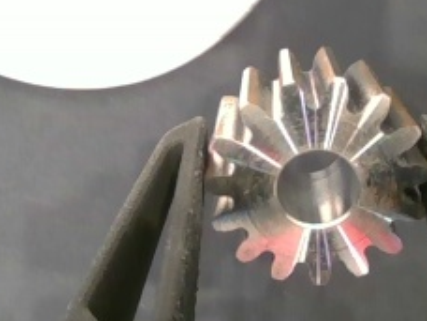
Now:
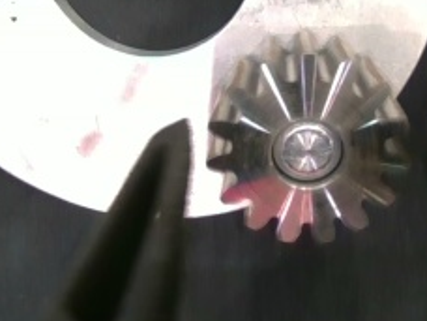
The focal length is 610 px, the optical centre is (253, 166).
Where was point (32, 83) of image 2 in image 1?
out of view
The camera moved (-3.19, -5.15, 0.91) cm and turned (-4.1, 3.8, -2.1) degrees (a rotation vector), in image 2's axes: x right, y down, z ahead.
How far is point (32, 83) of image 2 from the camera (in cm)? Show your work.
Match in image 1: out of view, so can't triangulate
Depth ≈ 15.2 cm
